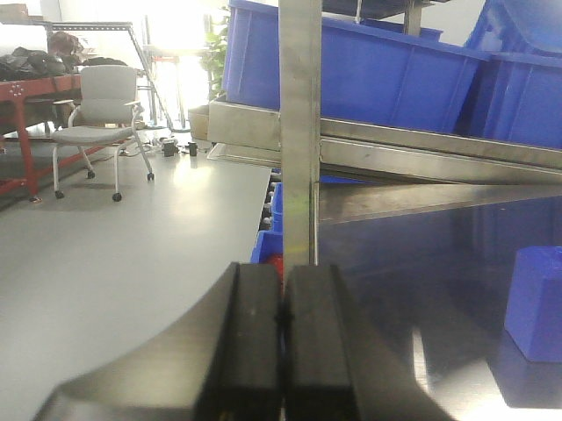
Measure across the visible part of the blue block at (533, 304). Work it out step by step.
Actual size: about 7.9 cm
Opposite edges: (533, 246), (533, 360)
Apparent size = 360 - 246 = 114 px
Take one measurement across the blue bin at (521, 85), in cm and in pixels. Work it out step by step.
Actual size: about 15.0 cm
Opposite edges: (514, 142), (526, 54)
Apparent size = sqrt((526 - 514)^2 + (142 - 54)^2) = 89 px
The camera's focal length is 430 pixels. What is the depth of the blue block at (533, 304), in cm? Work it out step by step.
Distance from the camera = focal length * actual size / apparent size = 430 * 7.9 / 114 = 29.8 cm
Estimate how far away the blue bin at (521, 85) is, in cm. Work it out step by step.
Distance from the camera = focal length * actual size / apparent size = 430 * 15.0 / 89 = 72.5 cm
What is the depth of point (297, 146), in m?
0.676
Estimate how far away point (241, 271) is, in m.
0.112
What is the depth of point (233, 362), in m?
0.080
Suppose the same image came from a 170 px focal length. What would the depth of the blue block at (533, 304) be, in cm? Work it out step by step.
Distance from the camera = focal length * actual size / apparent size = 170 * 7.9 / 114 = 11.8 cm
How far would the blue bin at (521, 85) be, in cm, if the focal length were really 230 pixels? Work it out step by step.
Distance from the camera = focal length * actual size / apparent size = 230 * 15.0 / 89 = 38.8 cm
